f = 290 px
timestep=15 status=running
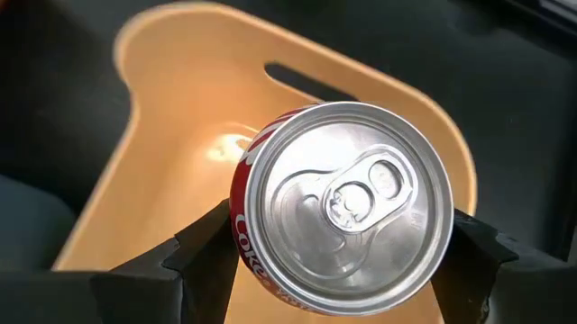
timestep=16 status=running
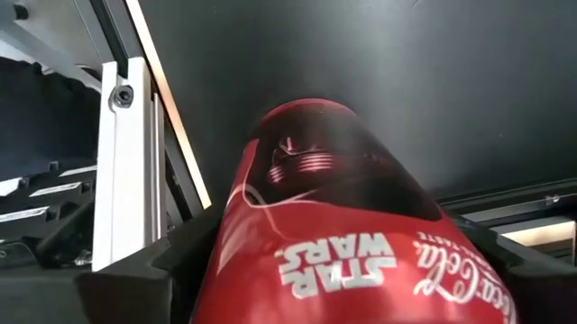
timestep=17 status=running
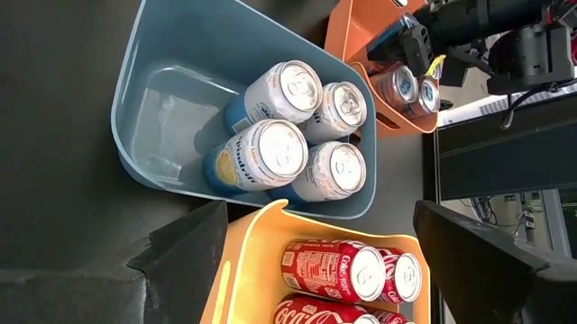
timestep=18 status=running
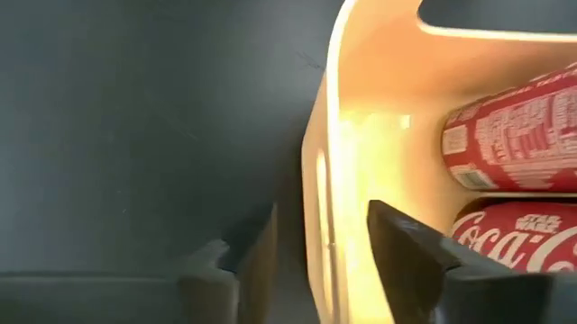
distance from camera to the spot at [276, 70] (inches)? 8.0 in.
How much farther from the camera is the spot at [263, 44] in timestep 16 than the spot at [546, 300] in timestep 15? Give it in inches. 3.0 in.
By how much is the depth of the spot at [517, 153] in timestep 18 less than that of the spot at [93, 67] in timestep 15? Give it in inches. 3.9 in.
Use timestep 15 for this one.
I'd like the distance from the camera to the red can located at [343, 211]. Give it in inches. 2.9 in.
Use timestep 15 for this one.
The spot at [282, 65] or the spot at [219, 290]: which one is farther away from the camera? The spot at [282, 65].
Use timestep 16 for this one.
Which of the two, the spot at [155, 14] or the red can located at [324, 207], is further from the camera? The spot at [155, 14].
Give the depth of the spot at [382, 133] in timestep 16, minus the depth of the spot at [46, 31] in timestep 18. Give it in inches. -1.4 in.
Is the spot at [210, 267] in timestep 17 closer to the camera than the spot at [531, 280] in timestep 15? Nope.
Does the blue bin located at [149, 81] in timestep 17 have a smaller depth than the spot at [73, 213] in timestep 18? Nope.
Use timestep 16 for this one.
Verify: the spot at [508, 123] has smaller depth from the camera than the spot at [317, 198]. Nope.
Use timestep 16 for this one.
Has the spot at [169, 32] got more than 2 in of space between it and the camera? Yep.
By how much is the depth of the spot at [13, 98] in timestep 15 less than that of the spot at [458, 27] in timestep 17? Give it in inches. 4.9 in.
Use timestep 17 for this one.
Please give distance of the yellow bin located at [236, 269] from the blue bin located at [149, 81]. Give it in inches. 9.0 in.
